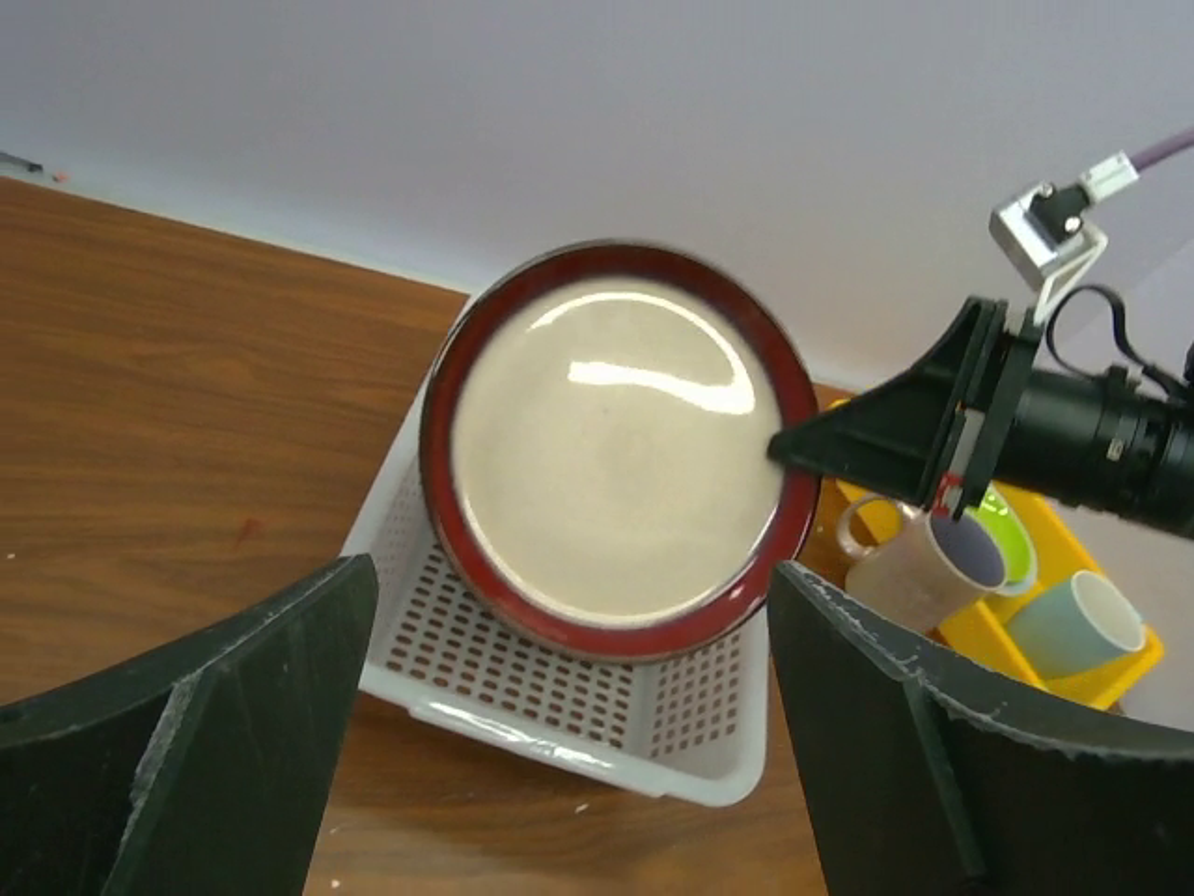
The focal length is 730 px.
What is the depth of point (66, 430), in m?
0.467
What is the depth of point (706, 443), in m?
0.379
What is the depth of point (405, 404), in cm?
60.0
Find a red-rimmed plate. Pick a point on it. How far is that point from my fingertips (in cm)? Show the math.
Where the fingertips would meet: pixel (568, 574), depth ~ 14.8 cm
Red-rimmed plate: pixel (610, 392), depth ~ 36.5 cm
Ahead = object depth - fingertip depth = 36.5 - 14.8 = 21.7 cm
Right of the fingertips ~ 0.9 cm
Down from the fingertips ~ -5.5 cm
Straight-line distance = sqrt(ahead**2 + right**2 + down**2) = sqrt(21.7**2 + 0.9**2 + (-5.5)**2) = 22.4 cm
